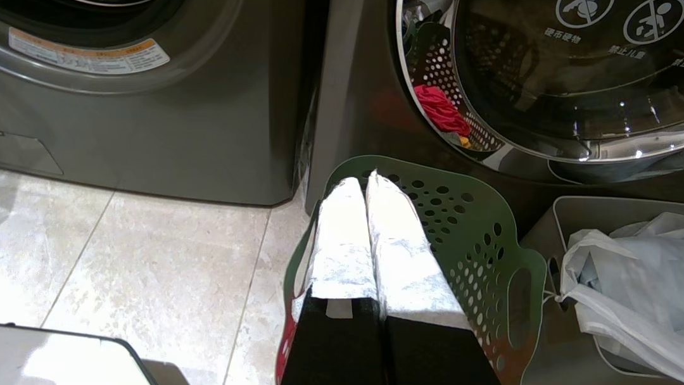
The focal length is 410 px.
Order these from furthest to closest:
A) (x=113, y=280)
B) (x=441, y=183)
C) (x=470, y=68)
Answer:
(x=113, y=280) > (x=441, y=183) > (x=470, y=68)

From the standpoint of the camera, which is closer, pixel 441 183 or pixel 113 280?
pixel 441 183

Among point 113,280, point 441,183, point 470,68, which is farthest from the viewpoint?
point 113,280

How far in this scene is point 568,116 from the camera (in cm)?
54.2

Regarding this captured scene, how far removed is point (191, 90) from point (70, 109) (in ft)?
0.73

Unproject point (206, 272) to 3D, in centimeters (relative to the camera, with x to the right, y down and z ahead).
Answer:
(-26.4, 15.4, 77.7)

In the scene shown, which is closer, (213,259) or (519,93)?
(519,93)

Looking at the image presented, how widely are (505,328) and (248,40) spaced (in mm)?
492

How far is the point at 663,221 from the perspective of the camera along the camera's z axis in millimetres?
646

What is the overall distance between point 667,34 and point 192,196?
0.79m

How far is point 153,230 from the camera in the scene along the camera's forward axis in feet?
2.66

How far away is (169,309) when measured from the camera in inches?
28.59

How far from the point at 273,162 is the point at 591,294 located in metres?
0.53

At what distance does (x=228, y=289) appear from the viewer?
76.3cm

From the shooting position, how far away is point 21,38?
58.8 centimetres

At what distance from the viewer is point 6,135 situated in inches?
28.43

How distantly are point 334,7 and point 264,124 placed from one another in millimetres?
236

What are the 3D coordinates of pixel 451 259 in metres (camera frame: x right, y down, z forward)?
(0.188, 0.116, 0.713)

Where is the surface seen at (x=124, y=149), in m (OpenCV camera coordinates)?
(-0.394, -0.077, 0.726)

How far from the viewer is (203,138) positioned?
69.3 cm

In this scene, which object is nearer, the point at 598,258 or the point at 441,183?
the point at 598,258

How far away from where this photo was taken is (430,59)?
49.7 cm

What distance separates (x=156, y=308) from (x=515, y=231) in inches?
24.25
